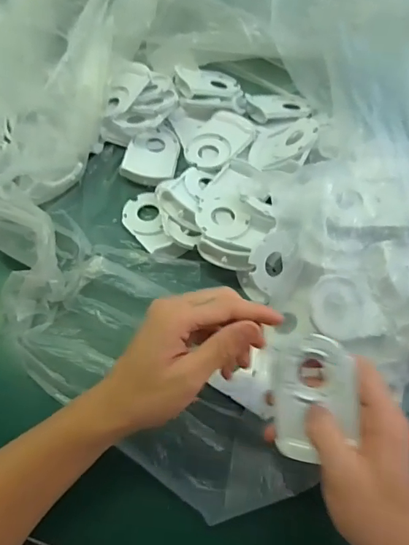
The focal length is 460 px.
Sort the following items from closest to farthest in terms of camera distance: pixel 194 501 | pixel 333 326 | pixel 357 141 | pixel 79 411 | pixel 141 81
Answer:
pixel 79 411 < pixel 194 501 < pixel 333 326 < pixel 357 141 < pixel 141 81

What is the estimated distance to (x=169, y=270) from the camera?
0.454 m

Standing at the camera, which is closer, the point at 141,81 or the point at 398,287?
the point at 398,287

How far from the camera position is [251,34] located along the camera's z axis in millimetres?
560

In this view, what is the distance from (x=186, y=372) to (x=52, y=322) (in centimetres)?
18.9

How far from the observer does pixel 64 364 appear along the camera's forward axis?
394 millimetres

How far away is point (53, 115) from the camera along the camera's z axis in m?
0.492

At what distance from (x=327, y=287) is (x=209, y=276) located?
125 millimetres

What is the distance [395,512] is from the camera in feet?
0.889

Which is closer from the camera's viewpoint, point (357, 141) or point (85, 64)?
point (357, 141)

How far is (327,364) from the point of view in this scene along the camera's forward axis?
311mm

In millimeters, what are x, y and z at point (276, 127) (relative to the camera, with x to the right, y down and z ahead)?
(84, -169, 538)

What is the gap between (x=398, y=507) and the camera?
27.1 cm

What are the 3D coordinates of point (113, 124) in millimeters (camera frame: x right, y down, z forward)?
(-104, -170, 529)

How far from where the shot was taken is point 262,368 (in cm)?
40.9

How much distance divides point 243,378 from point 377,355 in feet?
0.382

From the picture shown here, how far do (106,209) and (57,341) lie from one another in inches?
6.20

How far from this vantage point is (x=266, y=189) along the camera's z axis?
17.70 inches

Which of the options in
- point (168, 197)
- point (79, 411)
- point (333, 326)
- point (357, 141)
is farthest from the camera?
point (168, 197)

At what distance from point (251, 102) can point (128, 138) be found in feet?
0.543

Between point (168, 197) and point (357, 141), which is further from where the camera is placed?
point (168, 197)

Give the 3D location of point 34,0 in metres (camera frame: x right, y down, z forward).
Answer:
(-0.212, -0.339, 0.577)

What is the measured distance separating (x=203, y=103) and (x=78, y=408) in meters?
0.398
